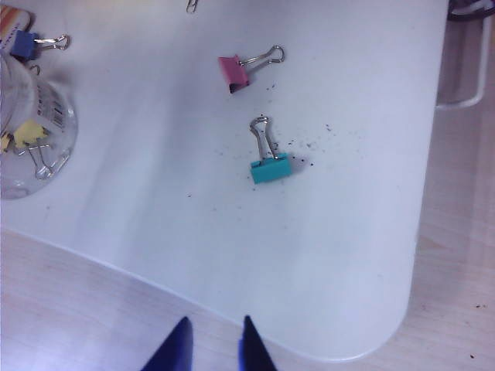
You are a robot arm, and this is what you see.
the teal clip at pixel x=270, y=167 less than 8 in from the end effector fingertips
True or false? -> True
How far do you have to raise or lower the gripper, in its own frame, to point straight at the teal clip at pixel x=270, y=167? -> Down by 2.8 cm
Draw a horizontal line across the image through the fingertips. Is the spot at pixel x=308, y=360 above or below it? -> Below
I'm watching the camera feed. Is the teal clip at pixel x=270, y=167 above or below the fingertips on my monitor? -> Above
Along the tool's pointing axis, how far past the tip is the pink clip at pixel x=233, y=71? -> Roughly 20.2 cm
